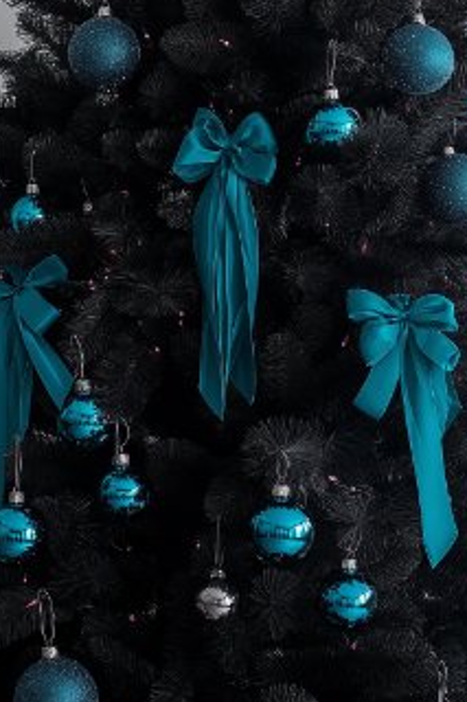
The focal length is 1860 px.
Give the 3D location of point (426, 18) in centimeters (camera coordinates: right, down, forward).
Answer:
(29, -51, 283)

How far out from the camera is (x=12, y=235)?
276 cm

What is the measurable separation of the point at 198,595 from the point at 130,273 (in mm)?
468

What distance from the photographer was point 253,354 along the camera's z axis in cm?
266

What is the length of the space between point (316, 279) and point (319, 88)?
29 cm

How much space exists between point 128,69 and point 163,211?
0.22m

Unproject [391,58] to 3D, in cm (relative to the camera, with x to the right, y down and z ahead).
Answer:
(23, -42, 266)

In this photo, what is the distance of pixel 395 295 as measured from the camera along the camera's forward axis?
263 cm

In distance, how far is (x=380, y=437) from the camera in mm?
2734

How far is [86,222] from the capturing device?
275 centimetres

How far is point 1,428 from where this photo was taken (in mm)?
2786

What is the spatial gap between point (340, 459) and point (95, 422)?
0.35m

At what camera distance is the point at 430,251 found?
2.69m

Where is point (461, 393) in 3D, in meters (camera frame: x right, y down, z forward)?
(0.33, 0.06, 2.71)

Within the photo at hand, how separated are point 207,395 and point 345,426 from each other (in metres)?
0.22

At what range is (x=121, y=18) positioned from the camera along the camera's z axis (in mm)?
2822

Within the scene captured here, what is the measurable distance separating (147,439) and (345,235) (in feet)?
1.34

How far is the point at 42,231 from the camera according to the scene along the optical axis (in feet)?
9.02
